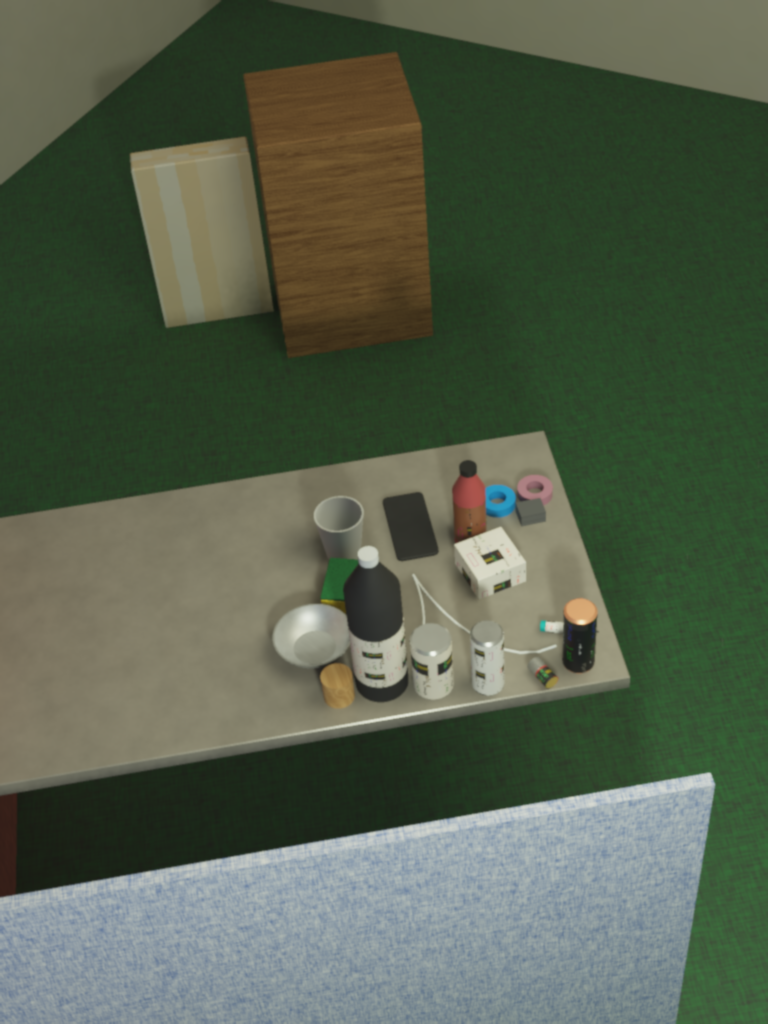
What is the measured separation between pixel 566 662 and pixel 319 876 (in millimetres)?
601

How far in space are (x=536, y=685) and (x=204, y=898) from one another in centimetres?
67.4

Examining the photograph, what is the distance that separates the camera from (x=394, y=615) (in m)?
2.278

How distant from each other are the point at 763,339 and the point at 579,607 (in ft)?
6.541

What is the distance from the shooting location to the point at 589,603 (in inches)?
92.67

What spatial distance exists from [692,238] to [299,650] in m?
2.448

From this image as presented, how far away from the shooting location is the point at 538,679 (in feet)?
7.908

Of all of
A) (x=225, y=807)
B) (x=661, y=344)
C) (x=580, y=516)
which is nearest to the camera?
(x=225, y=807)

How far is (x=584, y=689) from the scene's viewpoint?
2420 mm

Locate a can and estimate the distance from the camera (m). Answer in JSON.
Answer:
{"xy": [432, 661], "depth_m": 2.333}

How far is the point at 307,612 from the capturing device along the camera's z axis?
252.1 cm

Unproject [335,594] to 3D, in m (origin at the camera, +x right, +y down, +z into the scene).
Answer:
(-0.082, 0.140, 2.527)

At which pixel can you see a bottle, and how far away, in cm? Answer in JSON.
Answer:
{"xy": [376, 629], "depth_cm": 228.0}

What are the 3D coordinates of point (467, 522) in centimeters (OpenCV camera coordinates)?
(14.5, 1.8, 257.8)

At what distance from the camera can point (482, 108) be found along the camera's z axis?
197.49 inches

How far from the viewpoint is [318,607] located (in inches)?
99.13

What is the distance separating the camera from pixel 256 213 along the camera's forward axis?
13.372 feet

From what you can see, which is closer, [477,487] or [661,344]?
[477,487]

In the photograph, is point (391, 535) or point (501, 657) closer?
point (501, 657)
